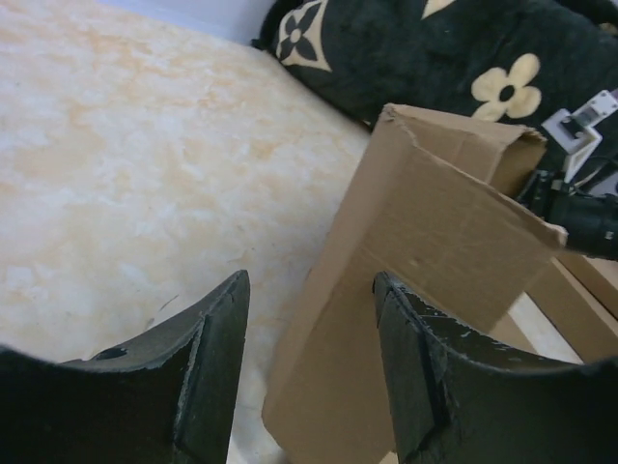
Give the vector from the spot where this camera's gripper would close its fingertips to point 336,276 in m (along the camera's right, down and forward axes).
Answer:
(0.009, 0.000, 0.016)

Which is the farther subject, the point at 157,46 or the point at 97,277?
the point at 157,46

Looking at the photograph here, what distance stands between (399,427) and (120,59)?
472 mm

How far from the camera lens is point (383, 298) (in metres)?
0.132

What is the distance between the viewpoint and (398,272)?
0.149 meters

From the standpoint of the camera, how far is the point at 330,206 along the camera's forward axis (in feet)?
1.526

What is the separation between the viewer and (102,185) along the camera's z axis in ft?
1.013

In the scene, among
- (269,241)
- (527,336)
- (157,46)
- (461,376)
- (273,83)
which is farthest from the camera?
(273,83)

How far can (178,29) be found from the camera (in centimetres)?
53.6

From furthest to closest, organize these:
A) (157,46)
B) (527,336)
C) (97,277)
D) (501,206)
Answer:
(527,336) → (157,46) → (97,277) → (501,206)

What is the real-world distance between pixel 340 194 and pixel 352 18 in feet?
0.853

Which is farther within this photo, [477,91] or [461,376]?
[477,91]

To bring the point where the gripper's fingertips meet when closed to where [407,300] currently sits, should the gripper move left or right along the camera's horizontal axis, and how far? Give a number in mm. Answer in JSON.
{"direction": "right", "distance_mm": 27}

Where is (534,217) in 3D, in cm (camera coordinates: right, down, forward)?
(7.3, -0.5, 12.4)

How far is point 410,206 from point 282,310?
213 millimetres

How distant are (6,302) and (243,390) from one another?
6.19 inches

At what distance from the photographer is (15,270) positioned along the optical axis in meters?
0.235

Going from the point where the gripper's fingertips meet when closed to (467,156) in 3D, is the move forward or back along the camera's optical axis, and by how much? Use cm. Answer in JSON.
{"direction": "forward", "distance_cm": 3.7}

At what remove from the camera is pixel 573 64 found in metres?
0.547

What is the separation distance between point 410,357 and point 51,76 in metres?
0.413

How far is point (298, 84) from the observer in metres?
0.638

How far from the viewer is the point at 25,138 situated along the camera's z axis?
29.6 cm

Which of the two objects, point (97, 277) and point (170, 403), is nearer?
point (170, 403)

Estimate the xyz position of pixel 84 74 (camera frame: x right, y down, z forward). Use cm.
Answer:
(-23.2, -15.9, 37.7)

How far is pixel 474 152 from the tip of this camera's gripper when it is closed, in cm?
10.4

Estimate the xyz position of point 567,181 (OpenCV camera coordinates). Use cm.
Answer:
(24.0, -4.9, 35.3)

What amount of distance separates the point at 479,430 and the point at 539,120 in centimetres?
63.6
